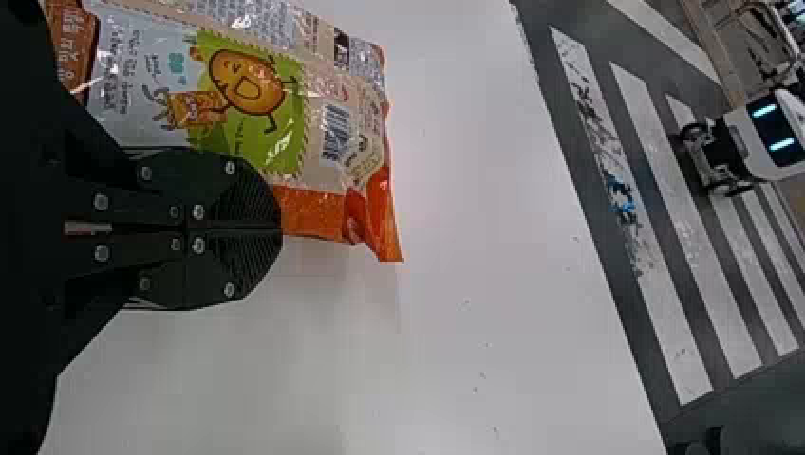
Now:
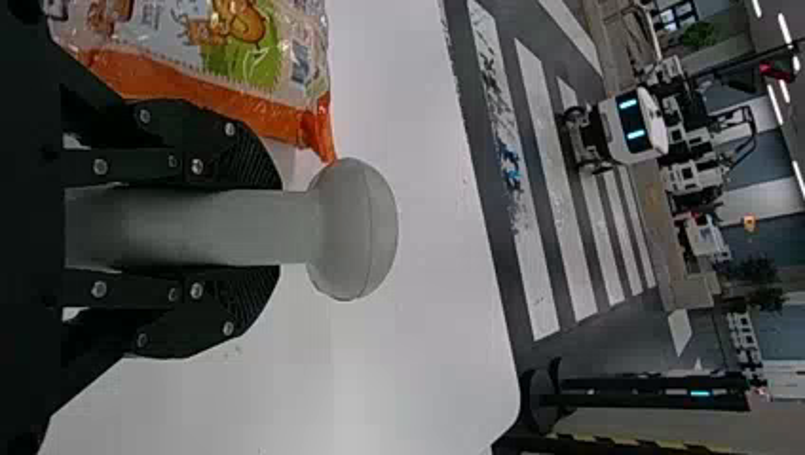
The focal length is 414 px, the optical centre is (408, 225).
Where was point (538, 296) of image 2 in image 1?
[677, 349]
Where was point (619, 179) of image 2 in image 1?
[764, 198]
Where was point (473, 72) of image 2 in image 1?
[567, 104]
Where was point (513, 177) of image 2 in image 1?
[627, 210]
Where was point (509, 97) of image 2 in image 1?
[612, 124]
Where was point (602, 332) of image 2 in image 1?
[774, 391]
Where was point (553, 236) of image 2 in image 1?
[687, 274]
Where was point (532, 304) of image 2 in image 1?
[671, 359]
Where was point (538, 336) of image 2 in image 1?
[685, 400]
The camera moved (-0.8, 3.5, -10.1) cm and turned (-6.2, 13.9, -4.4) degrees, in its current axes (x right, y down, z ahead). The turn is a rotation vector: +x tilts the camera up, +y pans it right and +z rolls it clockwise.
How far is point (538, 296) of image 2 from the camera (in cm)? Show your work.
In image 1: (677, 349)
Lens distortion: small
With the camera's turn undone = (677, 349) rotated by (6.2, -13.9, 4.4) degrees = (540, 305)
Disparity in y = 305 − 296 = 9 px, too small to triangulate
Depth ≈ 250.5 cm
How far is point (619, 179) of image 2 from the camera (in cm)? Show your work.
In image 1: (764, 198)
Lens distortion: small
With the camera's turn undone = (764, 198) rotated by (6.2, -13.9, 4.4) degrees = (622, 180)
Disparity in x = 622 − 619 = 3 px, too small to triangulate
Depth ≈ 521.9 cm
